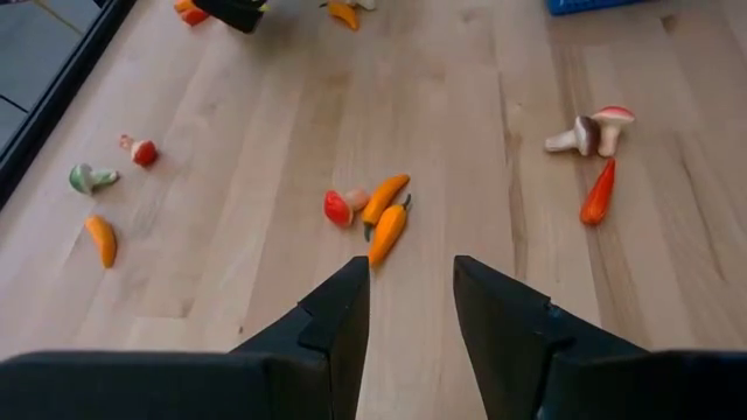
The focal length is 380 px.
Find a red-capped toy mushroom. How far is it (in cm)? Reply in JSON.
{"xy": [144, 152], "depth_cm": 35.8}
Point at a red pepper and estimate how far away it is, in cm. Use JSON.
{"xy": [595, 208], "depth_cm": 24.9}
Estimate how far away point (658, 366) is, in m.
0.04
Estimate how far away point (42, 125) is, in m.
0.42
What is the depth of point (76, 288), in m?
0.31
